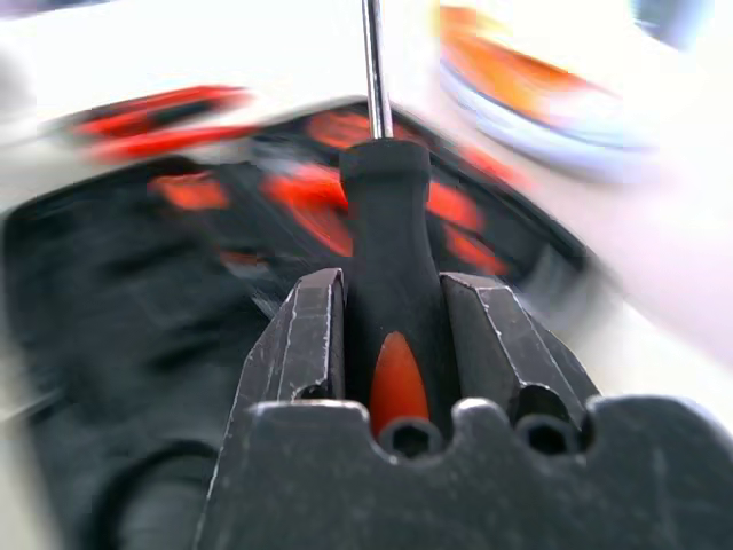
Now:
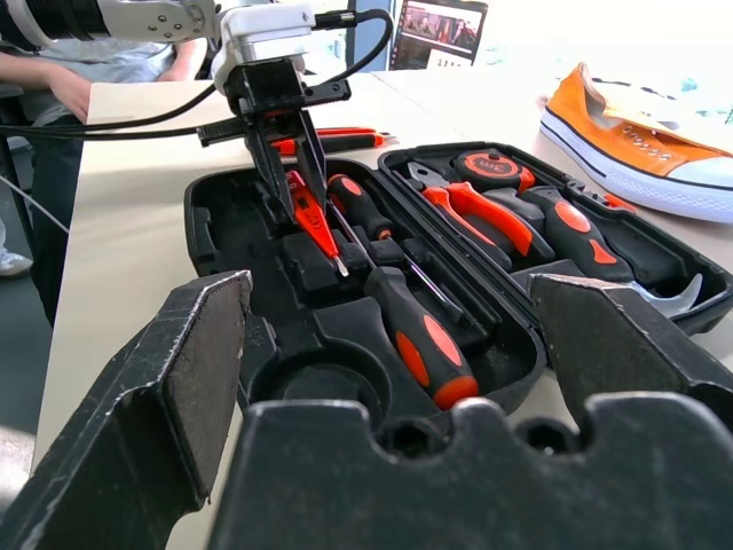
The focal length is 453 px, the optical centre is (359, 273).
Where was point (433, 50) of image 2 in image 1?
out of view
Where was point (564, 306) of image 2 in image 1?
on the gripper
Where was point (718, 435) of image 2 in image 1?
on the gripper
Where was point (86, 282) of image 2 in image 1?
out of view
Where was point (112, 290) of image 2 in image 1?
out of view
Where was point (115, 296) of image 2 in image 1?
out of view
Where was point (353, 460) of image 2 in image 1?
on the gripper
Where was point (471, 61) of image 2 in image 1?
out of view
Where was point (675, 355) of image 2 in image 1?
on the gripper
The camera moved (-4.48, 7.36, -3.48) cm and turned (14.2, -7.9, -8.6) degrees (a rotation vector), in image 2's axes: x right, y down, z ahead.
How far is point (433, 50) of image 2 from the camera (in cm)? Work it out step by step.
Match in image 1: out of view, so can't triangulate
Depth by eye ≈ 104.6 cm
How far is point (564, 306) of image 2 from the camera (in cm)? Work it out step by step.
Match in image 1: it moves with the camera, so can't triangulate
Depth by eye ≈ 8.7 cm
